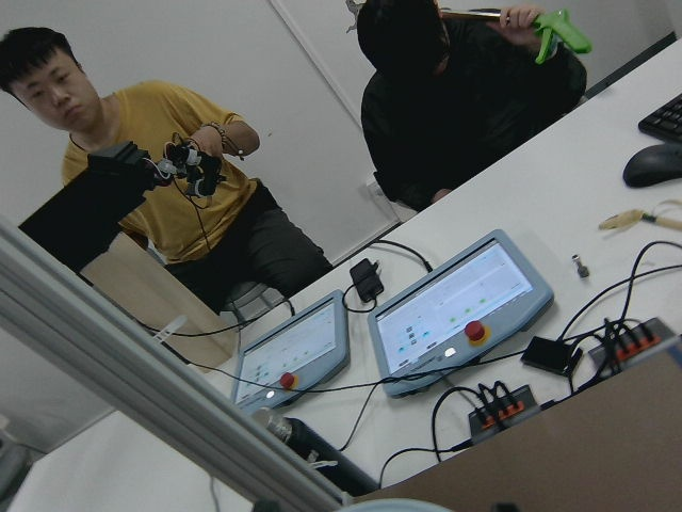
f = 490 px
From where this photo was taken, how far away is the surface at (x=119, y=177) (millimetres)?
989
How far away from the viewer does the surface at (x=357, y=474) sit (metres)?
0.651
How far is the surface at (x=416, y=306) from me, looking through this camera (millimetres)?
879
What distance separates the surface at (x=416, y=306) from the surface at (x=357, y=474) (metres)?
0.321
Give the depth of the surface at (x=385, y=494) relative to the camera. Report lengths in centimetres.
55.2
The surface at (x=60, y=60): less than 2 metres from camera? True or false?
true
